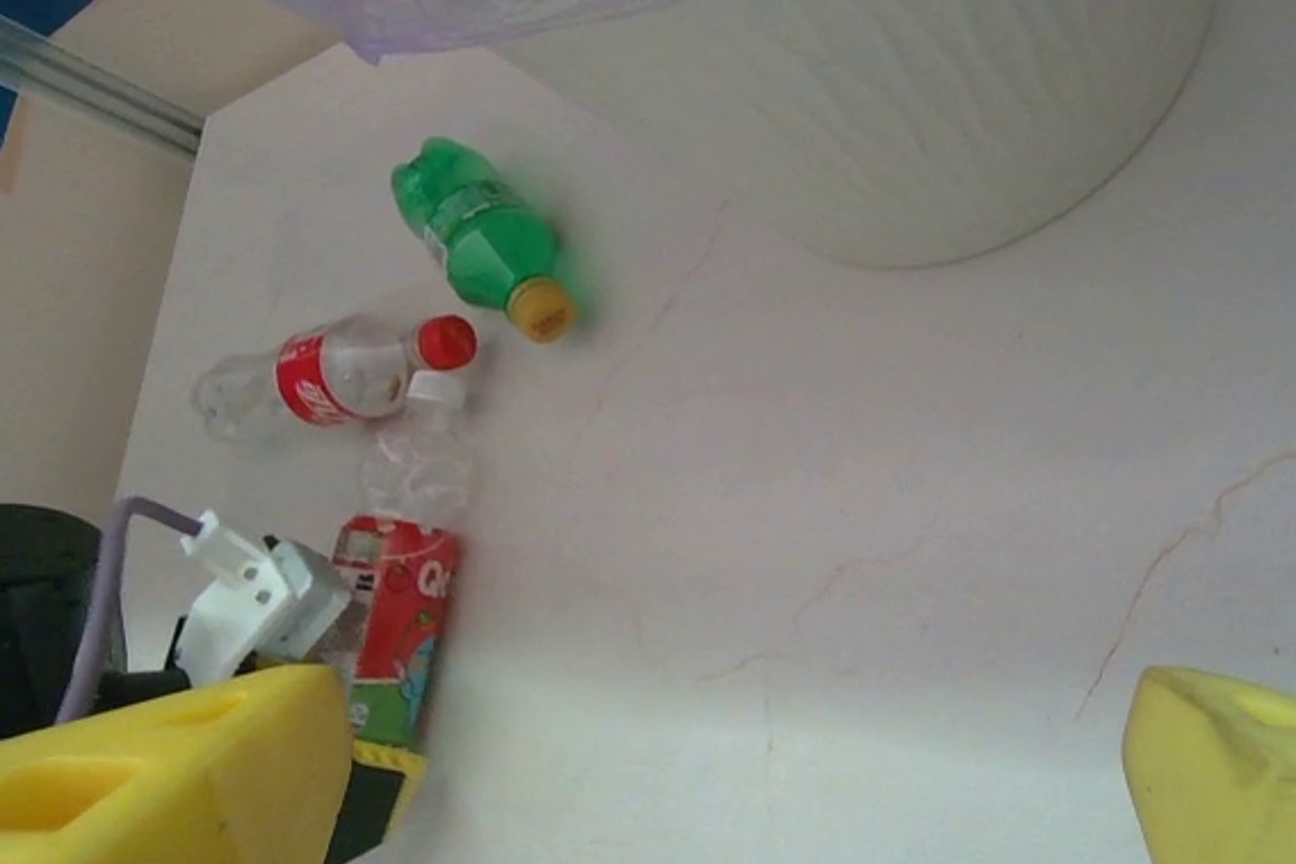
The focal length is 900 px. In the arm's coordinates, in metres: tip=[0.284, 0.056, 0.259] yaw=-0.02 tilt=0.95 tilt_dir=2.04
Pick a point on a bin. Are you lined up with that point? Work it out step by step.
Bin: at (982, 51)
Going straight down, the gripper lands at: (1151, 704)
Offset right in the image ≈ 0.000 m
Offset up in the image ≈ 0.171 m
Image right, in the arm's axes = (cos(yaw), sin(yaw)) = (cos(-0.02), sin(-0.02)) = (1.000, -0.020)
Image up, in the arm's axes = (-sin(yaw), cos(yaw)) = (0.020, 1.000)
Move = offset right × image right + offset up × image up = 0.000 × (1.000, -0.020) + 0.171 × (0.020, 1.000) = (0.003, 0.171) m
Goal = tip + move = (0.284, 0.056) + (0.003, 0.171) = (0.287, 0.227) m
Length of the move = √(0.003² + 0.171²) = 0.171 m
Lined up (within 0.02 m)? 0.171 ≥ 0.02, so no
